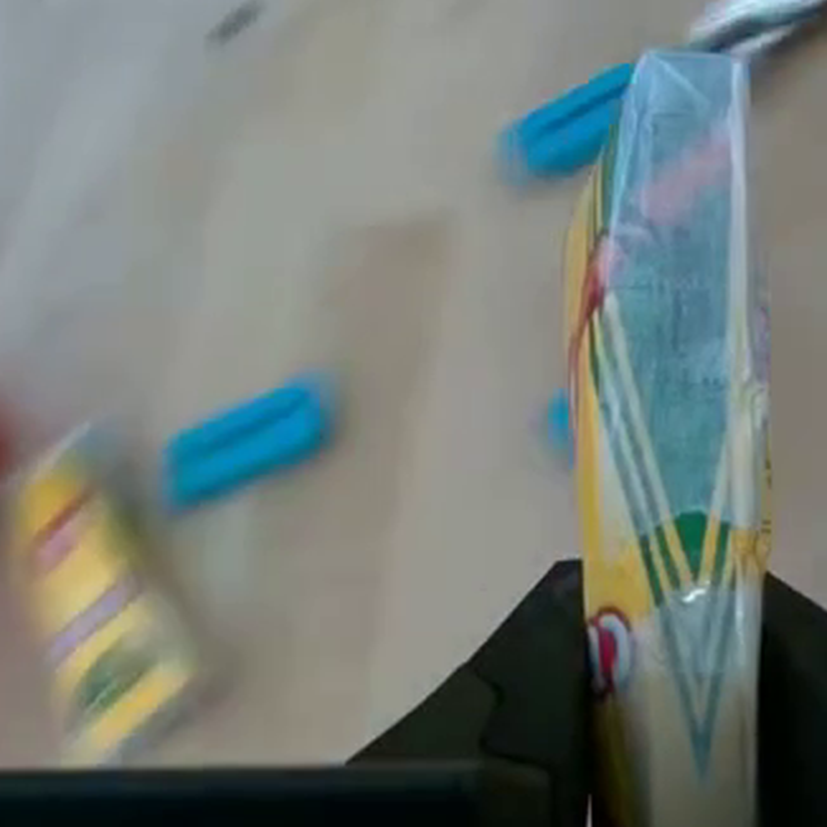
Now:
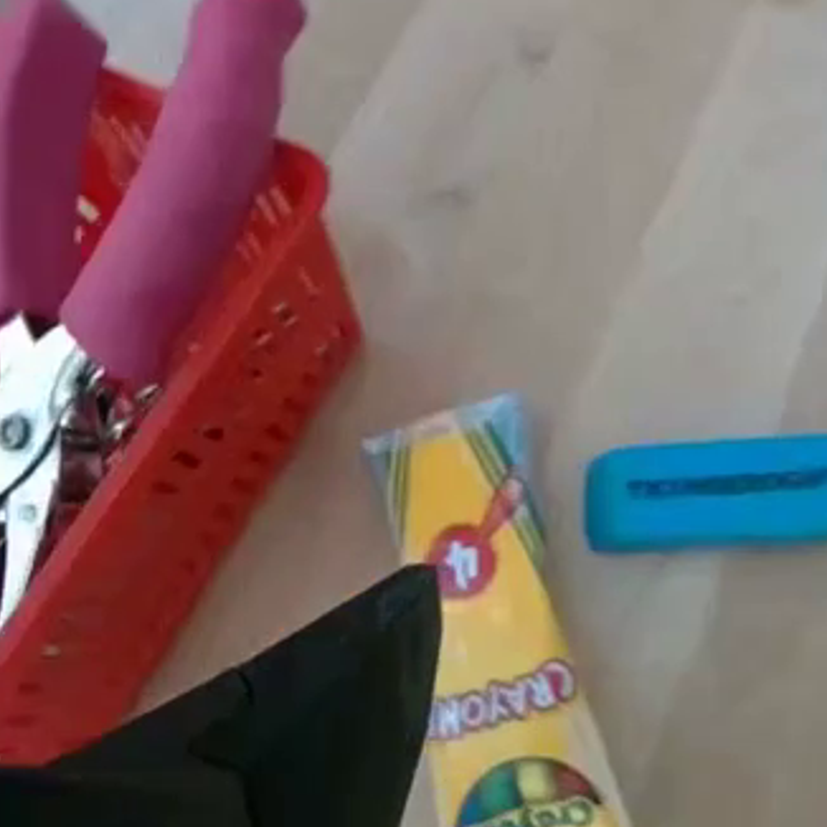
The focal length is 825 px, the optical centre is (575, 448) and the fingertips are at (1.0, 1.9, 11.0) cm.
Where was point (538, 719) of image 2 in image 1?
[123, 614]
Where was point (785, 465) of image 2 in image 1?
[276, 406]
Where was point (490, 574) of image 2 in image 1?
[82, 536]
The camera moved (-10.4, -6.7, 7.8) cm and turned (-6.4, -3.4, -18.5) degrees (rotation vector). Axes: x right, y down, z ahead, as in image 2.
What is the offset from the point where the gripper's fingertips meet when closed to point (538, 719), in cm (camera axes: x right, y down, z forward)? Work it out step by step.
Same point in image 1: (123, 614)
Lens distortion: small
Corrected for the turn = (123, 614) rotated by (6.4, 3.4, 18.5) degrees = (173, 380)
Shift in x = 173 - 538 = -365 px
Pixels from centre = 173 - 575 = -402 px
Depth = (focal length * move right - pixels from centre * move ahead) / shift = (825 * (-10.4) - (-402) * 7.8) / (-365) = (-8580 - (-3135.6)) / (-365) = -5444.4 / (-365) = 14.9 cm
Right of the camera = (x - centre x) * depth / focal length = (538 - 575) * 14.9 / 825 = -0.7 cm
Down from the camera = (y - centre y) * depth / focal length = (719 - 448) * 14.9 / 825 = 4.9 cm
From the fingertips = (right, down, depth) - fingertips = (-0.7, 4.9, 14.9) - (1.0, 1.9, 11.0) = (-1.7, 3.0, 3.9) cm
Would closing now pinch that exact spot? no
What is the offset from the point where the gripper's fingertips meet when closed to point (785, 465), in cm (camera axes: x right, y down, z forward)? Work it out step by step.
Same point in image 1: (276, 406)
Lens distortion: small
Corrected for the turn = (276, 406) rotated by (6.4, 3.4, 18.5) degrees = (368, 230)
Shift in x = 368 - 785 = -417 px
Pixels from centre = 368 - 575 = -207 px
Depth = (focal length * move right - pixels from centre * move ahead) / shift = (825 * (-10.4) - (-207) * 7.8) / (-417) = (-8580 - (-1614.6)) / (-417) = -6965.4 / (-417) = 16.7 cm
Right of the camera = (x - centre x) * depth / focal length = (785 - 575) * 16.7 / 825 = 4.3 cm
Down from the camera = (y - centre y) * depth / focal length = (465 - 448) * 16.7 / 825 = 0.3 cm
From the fingertips = (right, down, depth) - fingertips = (4.3, 0.3, 16.7) - (1.0, 1.9, 11.0) = (3.3, -1.6, 5.7) cm
Would closing now pinch that exact spot? no
